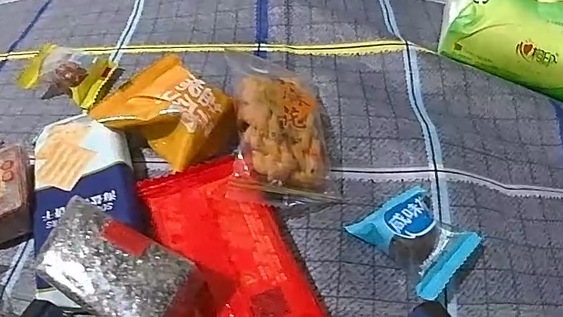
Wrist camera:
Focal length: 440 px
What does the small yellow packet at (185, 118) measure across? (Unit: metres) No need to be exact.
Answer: Approximately 0.04 metres.
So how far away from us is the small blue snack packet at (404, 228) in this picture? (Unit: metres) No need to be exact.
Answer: Approximately 0.18 metres.
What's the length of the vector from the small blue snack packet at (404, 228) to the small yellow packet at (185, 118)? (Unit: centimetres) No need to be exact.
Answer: Approximately 12 centimetres.
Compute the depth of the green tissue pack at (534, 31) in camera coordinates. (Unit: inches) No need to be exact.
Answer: Approximately 9 inches.
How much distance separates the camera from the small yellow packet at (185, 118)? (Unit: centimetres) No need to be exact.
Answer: Approximately 22 centimetres.
